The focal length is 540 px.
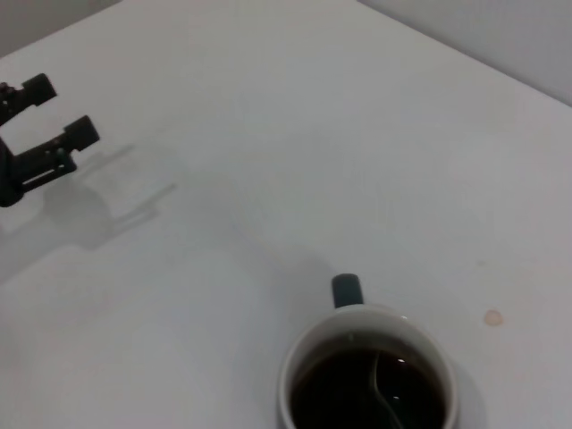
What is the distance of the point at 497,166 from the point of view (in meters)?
0.42

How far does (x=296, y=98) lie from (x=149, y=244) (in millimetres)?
192

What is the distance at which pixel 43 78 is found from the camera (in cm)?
36.3

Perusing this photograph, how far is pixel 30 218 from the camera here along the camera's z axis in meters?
0.43

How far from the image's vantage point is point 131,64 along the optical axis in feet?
1.82

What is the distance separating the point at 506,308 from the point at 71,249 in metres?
0.31

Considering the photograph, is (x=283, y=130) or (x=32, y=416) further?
(x=283, y=130)

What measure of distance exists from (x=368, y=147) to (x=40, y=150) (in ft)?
0.81

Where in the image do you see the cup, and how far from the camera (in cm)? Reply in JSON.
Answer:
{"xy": [308, 376], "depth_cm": 30.4}

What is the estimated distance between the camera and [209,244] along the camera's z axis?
1.319 feet

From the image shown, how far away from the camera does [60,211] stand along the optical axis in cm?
43.7

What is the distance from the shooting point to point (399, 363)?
306mm

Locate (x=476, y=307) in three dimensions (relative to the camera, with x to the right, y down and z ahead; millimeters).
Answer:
(119, 59, 350)

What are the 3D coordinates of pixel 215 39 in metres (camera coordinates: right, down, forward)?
(-0.080, -0.184, 0.569)

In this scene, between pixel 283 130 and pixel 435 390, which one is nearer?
pixel 435 390

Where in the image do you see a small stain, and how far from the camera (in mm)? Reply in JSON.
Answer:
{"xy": [492, 316], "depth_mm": 346}

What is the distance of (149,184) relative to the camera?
1.465 ft

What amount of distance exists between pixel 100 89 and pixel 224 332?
30.3 centimetres
